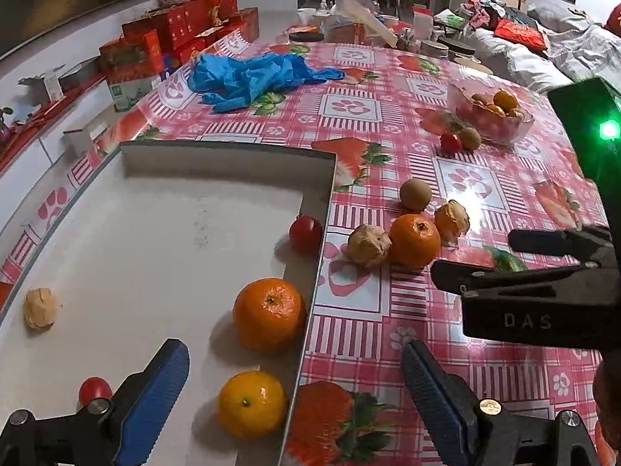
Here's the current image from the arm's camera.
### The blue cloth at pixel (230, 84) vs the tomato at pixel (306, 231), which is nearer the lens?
the tomato

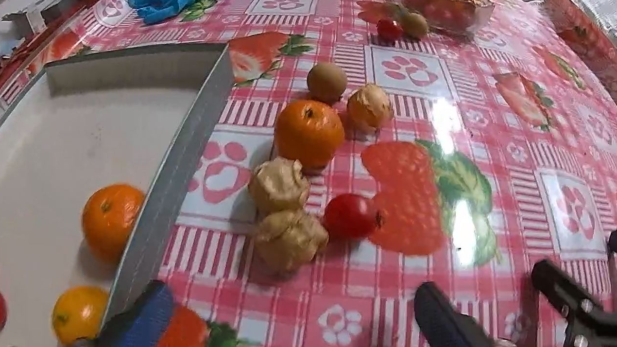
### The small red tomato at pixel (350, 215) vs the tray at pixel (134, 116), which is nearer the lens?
the small red tomato

